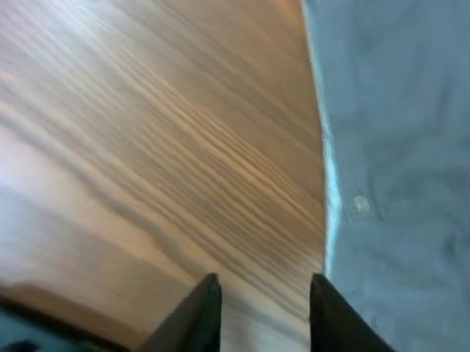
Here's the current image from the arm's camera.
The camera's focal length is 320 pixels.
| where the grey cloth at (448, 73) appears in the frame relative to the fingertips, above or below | above |
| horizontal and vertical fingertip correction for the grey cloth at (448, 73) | 20.0 cm right and 2.1 cm up |
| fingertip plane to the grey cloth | 29.2 cm |
